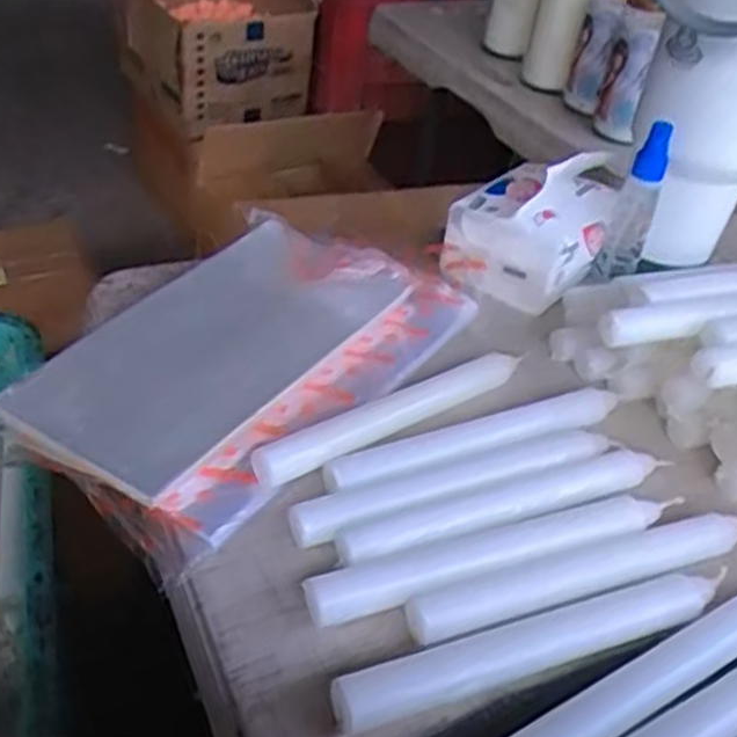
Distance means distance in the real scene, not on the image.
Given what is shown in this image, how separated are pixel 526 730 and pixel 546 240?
1.139 feet

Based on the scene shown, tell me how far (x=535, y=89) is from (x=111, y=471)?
29.59 inches

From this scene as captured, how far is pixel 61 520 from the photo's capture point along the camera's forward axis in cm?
86.3

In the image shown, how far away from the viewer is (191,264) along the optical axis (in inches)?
23.38

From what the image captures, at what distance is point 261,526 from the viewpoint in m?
0.439

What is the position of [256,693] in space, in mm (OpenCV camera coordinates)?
(-48, 139, 372)

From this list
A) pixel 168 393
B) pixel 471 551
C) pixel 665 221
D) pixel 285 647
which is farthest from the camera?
pixel 665 221

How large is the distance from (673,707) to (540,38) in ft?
2.671

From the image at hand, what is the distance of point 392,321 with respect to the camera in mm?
575

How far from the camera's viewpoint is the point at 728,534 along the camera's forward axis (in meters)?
0.467

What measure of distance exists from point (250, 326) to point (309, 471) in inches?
4.83

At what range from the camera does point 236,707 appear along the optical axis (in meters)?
0.369

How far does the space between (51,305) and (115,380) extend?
947 mm

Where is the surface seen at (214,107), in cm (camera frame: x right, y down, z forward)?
(-33.0, -56.2, 181.4)

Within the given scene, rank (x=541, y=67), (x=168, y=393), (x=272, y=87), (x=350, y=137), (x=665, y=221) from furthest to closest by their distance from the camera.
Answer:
(x=272, y=87)
(x=350, y=137)
(x=541, y=67)
(x=665, y=221)
(x=168, y=393)

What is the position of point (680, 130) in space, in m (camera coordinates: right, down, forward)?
(0.214, -0.164, 0.590)

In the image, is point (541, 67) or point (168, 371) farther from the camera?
point (541, 67)

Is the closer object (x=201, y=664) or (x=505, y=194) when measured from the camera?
(x=201, y=664)

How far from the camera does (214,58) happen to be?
1.732 meters

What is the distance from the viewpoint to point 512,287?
2.077ft

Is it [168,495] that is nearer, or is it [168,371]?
[168,495]

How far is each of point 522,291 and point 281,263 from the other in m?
0.179

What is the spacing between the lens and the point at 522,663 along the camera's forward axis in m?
0.383
